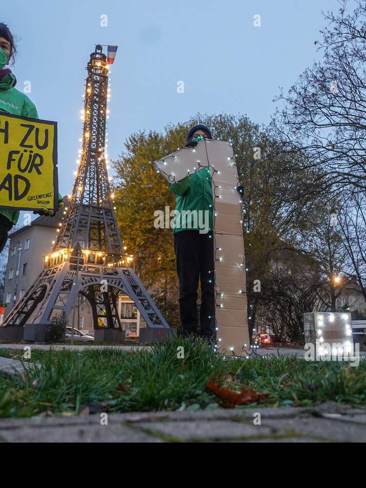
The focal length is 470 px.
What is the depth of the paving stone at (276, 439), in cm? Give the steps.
Opposite edges: (236, 441), (325, 441)
Real span ≈ 20.8 cm
Apparent span = 325 - 236 = 89 px
Depth = focal length · real span / apparent span = 470 · 20.8 / 89 = 109.8 cm
